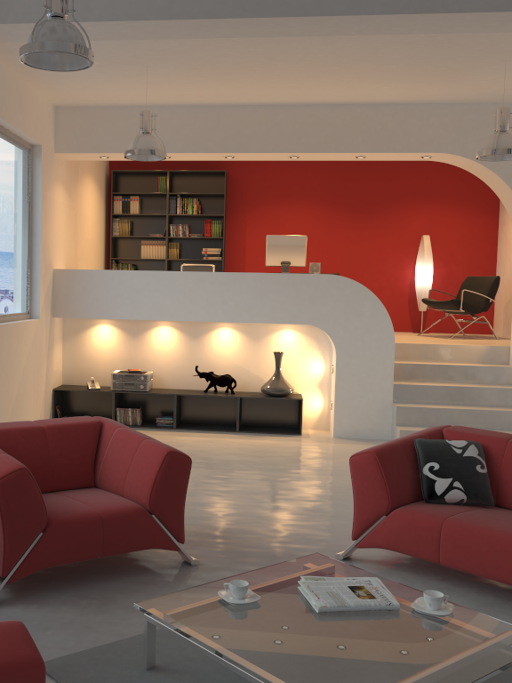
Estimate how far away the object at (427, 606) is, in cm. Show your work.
Endpoints: (411, 603), (453, 609)
True size ≈ 17.1 cm
Apparent size = √((453 - 411)² + (609 - 603)²) = 42 px
Focal length ≈ 790 px
Depth = focal length · true size / apparent size = 790 · 17.1 / 42 = 321.6 cm
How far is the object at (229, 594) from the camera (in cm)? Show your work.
Endpoints: (219, 596), (258, 595)
True size ≈ 16.3 cm
Apparent size = √((258 - 219)² + (596 - 595)²) = 39 px
Depth = focal length · true size / apparent size = 790 · 16.3 / 39 = 330.2 cm
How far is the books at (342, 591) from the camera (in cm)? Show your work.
Endpoints: (302, 594), (392, 594)
True size ≈ 37.3 cm
Apparent size = 392 - 302 = 90 px
Depth = focal length · true size / apparent size = 790 · 37.3 / 90 = 327.4 cm
